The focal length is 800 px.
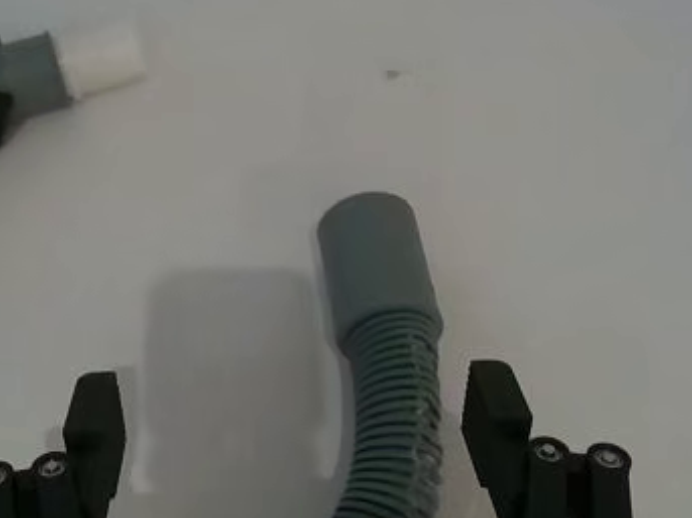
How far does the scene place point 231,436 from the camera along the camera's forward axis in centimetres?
20.7

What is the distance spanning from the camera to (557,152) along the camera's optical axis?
0.26 m

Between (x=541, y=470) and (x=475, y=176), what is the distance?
0.12 meters

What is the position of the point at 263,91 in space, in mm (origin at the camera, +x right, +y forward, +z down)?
(-29, 271, -57)

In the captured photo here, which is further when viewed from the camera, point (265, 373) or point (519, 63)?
point (519, 63)

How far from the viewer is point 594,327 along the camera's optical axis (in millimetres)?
228

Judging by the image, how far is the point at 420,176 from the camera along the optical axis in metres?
0.26

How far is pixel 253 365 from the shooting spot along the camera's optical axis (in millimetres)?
218

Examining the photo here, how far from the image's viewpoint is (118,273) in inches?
9.15

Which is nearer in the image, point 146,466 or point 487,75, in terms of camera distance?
point 146,466

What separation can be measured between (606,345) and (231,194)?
0.12m

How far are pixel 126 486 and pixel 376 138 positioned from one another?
0.13m

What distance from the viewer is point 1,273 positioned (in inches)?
9.08

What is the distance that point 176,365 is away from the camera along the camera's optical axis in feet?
0.71

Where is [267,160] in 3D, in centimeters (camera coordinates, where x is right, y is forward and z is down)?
(-2.6, 25.6, -3.2)

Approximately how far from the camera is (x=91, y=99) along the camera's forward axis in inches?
10.55

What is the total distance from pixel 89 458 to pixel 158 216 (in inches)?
4.28

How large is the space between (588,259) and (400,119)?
7.5 cm

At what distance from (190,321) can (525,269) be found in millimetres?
98

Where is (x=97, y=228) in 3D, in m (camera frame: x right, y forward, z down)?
(-0.077, 0.240, -0.009)

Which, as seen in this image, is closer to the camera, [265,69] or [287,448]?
[287,448]
